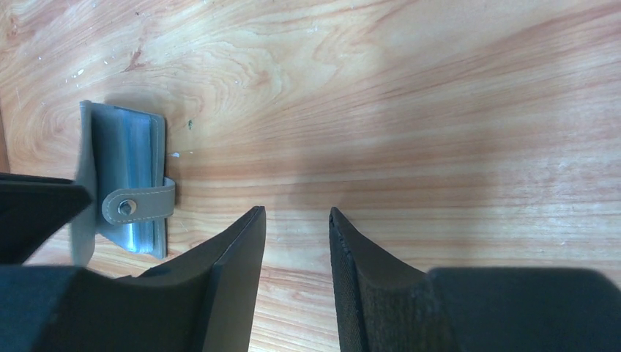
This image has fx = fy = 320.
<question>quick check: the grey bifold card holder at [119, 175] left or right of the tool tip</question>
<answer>Left.</answer>
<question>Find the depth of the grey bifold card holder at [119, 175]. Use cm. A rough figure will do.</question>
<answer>About 20 centimeters.</answer>
